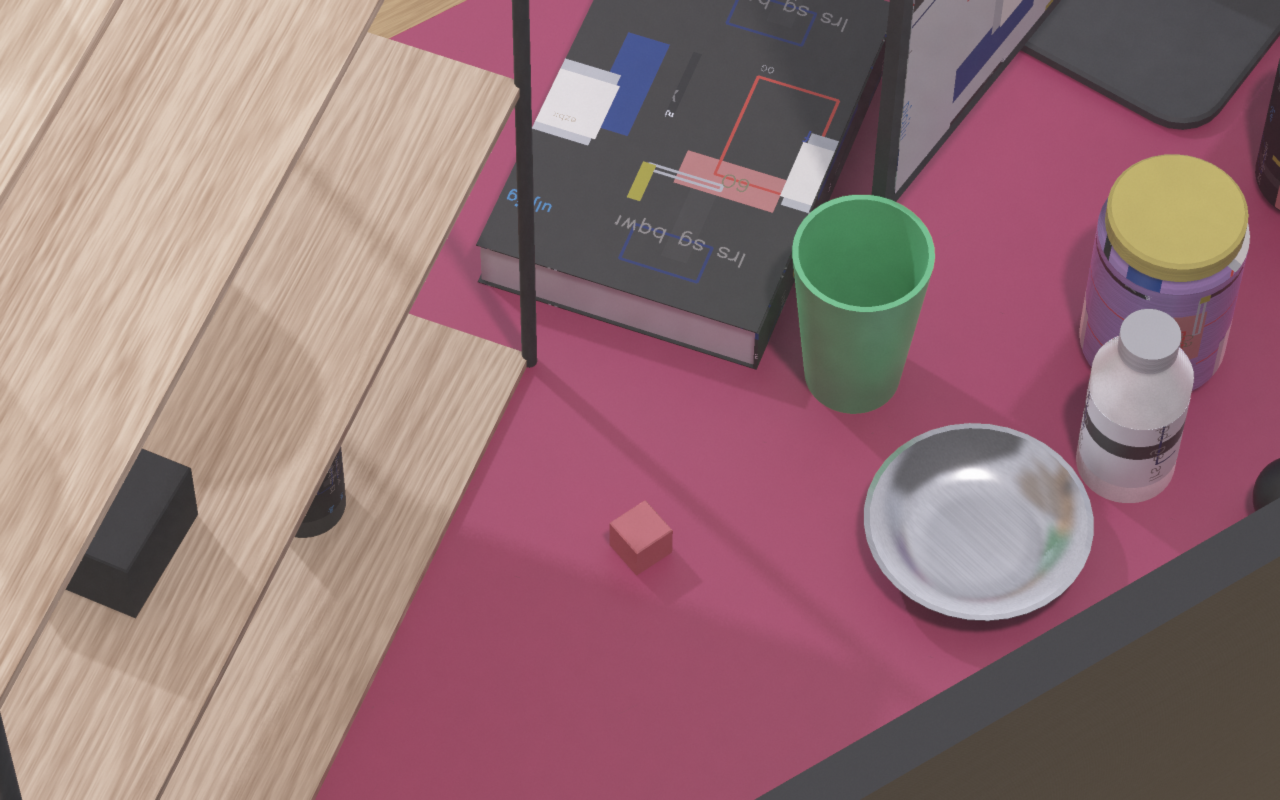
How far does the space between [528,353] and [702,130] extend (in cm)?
15.9

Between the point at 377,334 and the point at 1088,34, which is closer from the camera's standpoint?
the point at 377,334

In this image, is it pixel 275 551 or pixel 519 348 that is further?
pixel 519 348

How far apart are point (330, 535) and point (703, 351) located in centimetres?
22.3

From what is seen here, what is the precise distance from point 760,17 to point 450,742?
45.6 centimetres

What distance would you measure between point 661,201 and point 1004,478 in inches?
9.23

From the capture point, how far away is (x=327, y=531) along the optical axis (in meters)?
2.132

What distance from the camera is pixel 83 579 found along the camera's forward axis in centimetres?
182.4

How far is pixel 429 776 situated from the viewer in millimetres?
2065

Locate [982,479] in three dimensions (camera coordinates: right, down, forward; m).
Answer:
(0.175, 0.041, 2.154)

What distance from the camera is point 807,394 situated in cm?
218.7

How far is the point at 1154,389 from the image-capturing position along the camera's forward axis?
2.077 metres

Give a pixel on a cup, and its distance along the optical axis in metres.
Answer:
(859, 297), 2.179 metres

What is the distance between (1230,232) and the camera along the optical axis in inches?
82.56

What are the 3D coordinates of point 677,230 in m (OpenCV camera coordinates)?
(0.020, -0.089, 2.200)

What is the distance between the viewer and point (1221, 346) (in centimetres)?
216.9

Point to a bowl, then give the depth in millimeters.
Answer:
(978, 521), 2142 millimeters

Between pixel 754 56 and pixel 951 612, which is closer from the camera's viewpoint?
pixel 951 612

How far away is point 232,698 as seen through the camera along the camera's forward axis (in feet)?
6.823
